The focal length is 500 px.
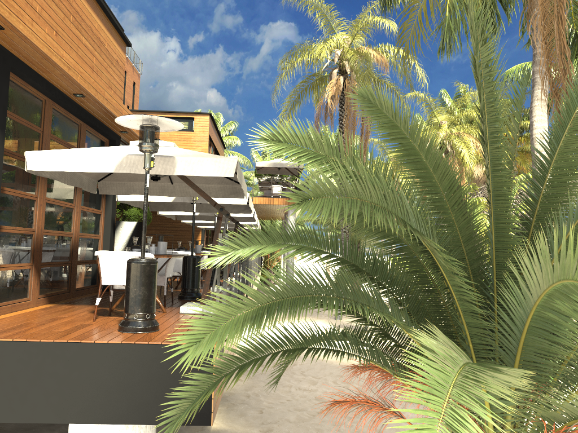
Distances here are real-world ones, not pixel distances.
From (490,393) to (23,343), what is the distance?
3.84 meters

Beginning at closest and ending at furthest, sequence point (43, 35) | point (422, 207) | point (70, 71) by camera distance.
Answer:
1. point (422, 207)
2. point (43, 35)
3. point (70, 71)

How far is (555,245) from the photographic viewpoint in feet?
8.59

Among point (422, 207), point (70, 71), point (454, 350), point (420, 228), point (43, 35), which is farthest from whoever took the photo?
point (70, 71)

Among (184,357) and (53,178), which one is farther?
(53,178)

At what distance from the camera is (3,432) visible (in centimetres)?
672

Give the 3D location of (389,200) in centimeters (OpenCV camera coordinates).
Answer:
(65, -4, 322)

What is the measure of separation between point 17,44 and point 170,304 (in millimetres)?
3968

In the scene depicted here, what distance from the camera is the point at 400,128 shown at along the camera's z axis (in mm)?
4884

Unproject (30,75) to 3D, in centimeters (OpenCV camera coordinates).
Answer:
(-314, -160, 609)

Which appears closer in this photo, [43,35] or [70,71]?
[43,35]

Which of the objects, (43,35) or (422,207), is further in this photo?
(43,35)

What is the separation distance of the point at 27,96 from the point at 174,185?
2.49 meters

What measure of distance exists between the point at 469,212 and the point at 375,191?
63.1 inches

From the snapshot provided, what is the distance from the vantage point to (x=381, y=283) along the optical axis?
4.39 metres

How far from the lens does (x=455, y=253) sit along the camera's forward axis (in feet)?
14.0

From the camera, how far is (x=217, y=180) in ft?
25.9

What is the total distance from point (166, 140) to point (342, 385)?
1591 cm

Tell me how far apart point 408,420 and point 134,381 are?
118 inches

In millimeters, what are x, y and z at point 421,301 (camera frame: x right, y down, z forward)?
(1208, 864, 4549)

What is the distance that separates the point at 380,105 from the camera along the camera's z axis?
5031 millimetres

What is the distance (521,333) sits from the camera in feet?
11.1

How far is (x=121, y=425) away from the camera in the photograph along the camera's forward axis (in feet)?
14.9
